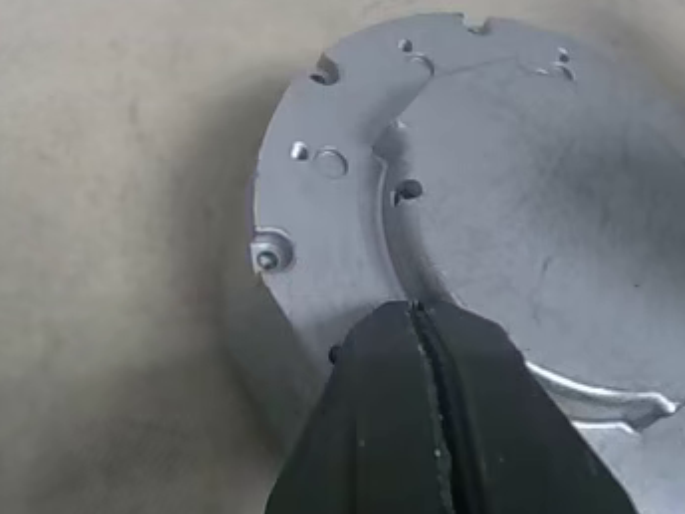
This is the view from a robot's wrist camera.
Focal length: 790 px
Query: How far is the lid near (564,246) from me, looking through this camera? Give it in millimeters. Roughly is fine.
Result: Approx. 119 millimetres.
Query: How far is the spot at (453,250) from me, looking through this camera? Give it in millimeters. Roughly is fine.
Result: Approx. 111 millimetres.
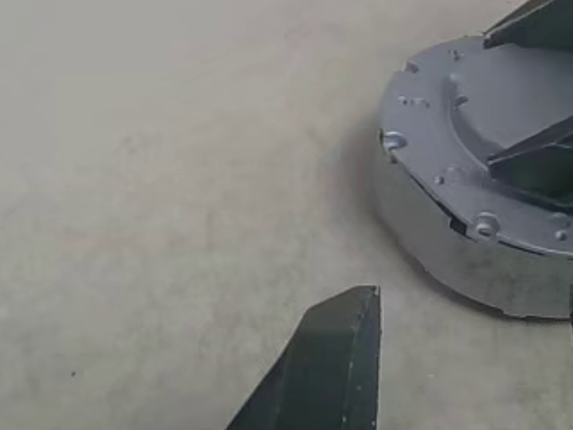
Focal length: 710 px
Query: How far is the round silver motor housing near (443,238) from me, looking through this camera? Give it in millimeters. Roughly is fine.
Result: Approx. 159 millimetres.
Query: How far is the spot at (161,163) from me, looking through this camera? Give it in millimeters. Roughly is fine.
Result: Approx. 199 millimetres.
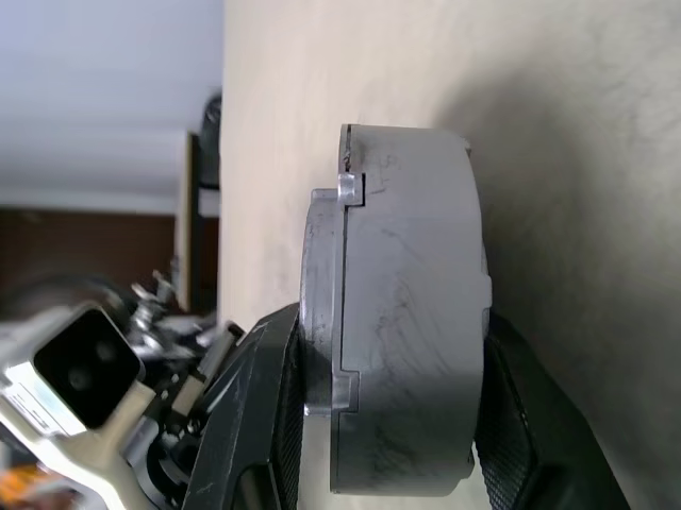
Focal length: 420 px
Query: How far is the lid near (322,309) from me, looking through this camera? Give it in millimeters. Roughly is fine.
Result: Approx. 74 millimetres.
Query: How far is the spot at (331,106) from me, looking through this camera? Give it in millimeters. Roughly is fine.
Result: Approx. 226 millimetres.
